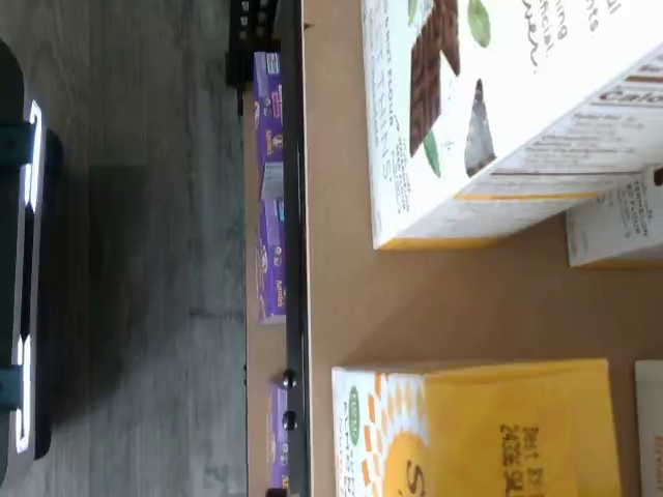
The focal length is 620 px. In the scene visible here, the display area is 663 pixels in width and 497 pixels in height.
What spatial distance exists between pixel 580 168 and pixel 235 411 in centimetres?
85.8

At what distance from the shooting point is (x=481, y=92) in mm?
157

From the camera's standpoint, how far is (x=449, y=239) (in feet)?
0.852

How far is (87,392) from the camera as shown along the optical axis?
916 mm

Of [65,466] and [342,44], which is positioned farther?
[65,466]

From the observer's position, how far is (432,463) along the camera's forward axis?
13.4 cm

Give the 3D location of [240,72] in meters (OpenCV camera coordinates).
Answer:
(-0.152, -0.286, 0.959)

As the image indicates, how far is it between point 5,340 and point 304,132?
1.500 ft

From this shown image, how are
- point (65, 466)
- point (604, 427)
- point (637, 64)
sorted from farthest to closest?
1. point (65, 466)
2. point (604, 427)
3. point (637, 64)

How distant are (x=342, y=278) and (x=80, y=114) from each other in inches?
33.35

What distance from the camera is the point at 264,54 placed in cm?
75.4

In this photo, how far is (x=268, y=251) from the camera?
72.9 centimetres

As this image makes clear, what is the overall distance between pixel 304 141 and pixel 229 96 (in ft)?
2.579

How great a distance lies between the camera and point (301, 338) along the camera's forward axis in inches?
11.01

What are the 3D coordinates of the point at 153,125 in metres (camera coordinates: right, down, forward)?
(-0.296, -0.213, 0.997)

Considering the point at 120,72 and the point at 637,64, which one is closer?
the point at 637,64

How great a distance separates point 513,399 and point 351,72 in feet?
0.642

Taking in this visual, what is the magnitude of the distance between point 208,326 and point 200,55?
0.445 metres

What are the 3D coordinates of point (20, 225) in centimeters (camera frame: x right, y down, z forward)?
(-32.0, -3.5, 62.9)

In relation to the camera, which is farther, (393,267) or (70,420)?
(70,420)

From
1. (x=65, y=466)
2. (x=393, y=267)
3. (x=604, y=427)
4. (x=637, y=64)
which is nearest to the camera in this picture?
(x=637, y=64)

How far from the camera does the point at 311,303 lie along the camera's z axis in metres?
0.269

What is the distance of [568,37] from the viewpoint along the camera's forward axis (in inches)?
4.68
